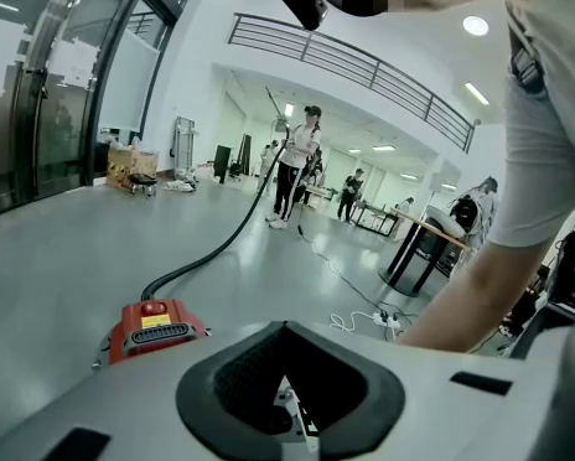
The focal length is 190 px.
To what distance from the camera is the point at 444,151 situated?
12.377 ft

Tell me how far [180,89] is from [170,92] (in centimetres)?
29.4

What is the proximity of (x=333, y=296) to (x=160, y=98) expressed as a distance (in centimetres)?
347.1

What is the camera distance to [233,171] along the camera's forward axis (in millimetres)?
6686

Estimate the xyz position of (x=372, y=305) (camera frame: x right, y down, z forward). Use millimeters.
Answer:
(734, 644, 1471)

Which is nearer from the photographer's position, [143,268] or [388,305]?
[143,268]

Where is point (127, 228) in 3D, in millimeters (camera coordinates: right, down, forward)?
(-1315, -20, 1252)

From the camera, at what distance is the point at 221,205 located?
265.8 cm

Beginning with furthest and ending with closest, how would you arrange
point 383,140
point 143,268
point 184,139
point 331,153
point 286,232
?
point 331,153, point 383,140, point 184,139, point 286,232, point 143,268

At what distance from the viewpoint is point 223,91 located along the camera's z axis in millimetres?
4182

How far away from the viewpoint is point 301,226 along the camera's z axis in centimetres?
305.0

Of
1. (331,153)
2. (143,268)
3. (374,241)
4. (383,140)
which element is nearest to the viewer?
(143,268)

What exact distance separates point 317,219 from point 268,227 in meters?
1.650

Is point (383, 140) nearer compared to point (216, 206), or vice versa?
point (216, 206)

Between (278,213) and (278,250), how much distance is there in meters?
0.912

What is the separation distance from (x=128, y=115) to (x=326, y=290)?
11.021 feet

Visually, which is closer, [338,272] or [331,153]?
[338,272]

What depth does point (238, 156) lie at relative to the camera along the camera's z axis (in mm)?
7275

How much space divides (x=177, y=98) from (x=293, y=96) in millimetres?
2745

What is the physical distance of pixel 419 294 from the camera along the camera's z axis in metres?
1.966

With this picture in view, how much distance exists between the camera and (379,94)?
3.334 m

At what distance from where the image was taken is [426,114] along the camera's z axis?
3.529 metres

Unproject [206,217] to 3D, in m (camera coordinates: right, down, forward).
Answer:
(-0.928, -0.152, 2.034)
